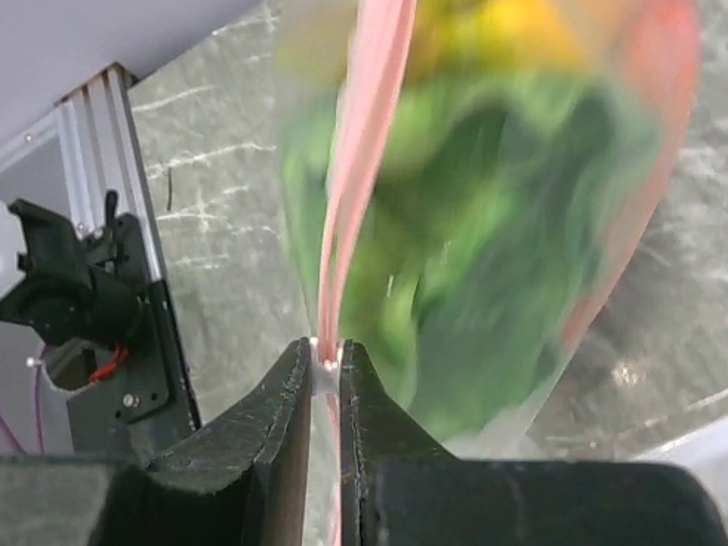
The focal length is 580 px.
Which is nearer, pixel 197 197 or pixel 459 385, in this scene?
pixel 459 385

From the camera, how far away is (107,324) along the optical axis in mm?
476

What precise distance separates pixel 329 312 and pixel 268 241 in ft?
1.21

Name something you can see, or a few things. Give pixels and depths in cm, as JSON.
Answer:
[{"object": "small white slider", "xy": [329, 369], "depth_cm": 14.3}]

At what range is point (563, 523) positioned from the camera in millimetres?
32

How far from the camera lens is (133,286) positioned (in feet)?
1.73

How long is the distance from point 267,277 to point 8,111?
404 millimetres

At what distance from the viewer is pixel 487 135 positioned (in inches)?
7.48

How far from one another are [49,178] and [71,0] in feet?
0.61

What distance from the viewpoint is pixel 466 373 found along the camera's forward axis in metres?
0.20

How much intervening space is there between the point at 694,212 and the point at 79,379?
0.52 meters

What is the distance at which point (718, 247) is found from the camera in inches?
14.80

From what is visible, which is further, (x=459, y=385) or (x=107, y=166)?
(x=107, y=166)

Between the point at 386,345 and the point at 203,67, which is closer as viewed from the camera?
the point at 386,345

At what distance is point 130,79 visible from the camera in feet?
2.15

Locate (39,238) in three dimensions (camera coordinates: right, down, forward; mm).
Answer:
(-233, -24, 409)

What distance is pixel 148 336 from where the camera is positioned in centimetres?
50.8

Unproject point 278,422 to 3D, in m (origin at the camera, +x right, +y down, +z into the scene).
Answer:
(-0.013, 0.024, 0.091)
